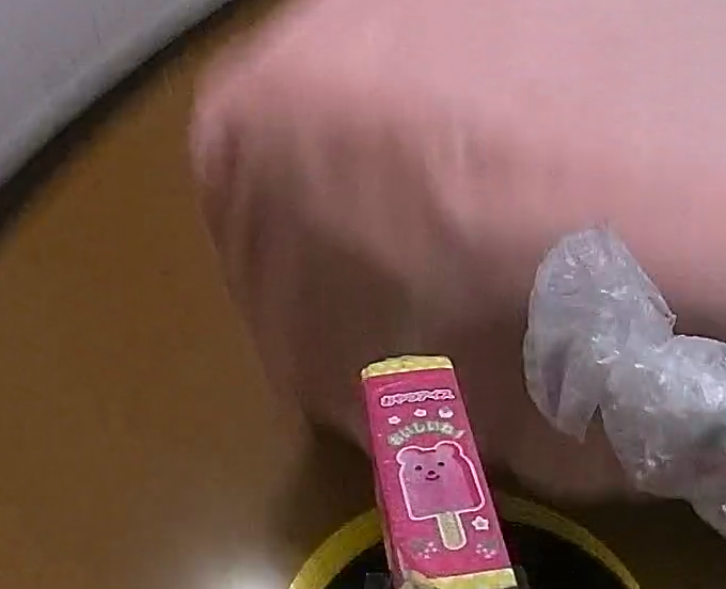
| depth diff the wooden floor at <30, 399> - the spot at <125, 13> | -327 millimetres |
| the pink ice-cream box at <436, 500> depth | 107 millimetres |
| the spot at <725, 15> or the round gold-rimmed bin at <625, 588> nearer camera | the round gold-rimmed bin at <625, 588> |
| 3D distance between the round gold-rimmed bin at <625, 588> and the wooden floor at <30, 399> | 640 millimetres |
